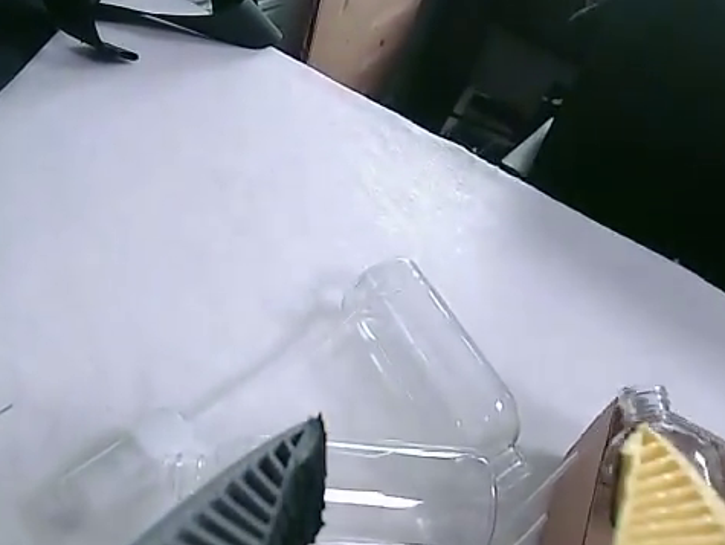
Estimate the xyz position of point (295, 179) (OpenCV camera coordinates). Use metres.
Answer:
(-0.038, -0.053, 0.392)

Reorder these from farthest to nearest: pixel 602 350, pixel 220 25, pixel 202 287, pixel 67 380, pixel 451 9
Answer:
pixel 451 9 > pixel 220 25 > pixel 602 350 > pixel 202 287 > pixel 67 380

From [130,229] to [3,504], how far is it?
5.51 inches

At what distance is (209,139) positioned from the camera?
1.294 ft

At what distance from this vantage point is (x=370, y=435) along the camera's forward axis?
280 mm

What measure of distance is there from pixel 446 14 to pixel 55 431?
4.121 ft

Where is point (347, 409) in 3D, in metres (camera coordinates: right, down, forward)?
(-0.006, 0.058, 0.287)

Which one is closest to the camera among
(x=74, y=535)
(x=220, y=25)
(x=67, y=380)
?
(x=74, y=535)

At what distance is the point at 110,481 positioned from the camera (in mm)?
232

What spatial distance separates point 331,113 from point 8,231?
0.727ft

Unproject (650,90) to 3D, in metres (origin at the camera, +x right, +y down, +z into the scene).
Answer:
(0.209, -0.131, 0.497)

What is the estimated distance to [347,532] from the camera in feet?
0.811

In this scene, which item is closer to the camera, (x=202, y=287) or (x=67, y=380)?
(x=67, y=380)

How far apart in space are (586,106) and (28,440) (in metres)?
0.457

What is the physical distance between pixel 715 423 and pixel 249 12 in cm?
38.0

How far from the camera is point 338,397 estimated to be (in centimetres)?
29.0

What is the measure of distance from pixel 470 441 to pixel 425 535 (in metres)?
0.052

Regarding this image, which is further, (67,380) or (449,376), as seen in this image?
(449,376)

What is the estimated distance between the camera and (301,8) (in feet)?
2.982

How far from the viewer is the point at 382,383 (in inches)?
11.91

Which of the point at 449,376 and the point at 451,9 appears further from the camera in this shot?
the point at 451,9

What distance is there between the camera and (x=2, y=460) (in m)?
0.229

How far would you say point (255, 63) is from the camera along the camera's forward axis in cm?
47.2
